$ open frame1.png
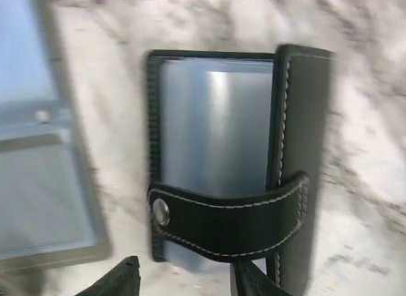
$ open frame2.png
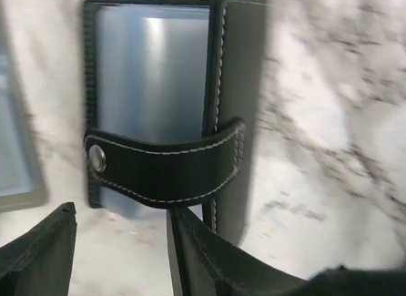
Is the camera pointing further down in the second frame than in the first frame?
yes
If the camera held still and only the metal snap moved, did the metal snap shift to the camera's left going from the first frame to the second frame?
yes
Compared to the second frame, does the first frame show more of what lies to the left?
yes
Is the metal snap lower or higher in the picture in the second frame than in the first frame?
higher
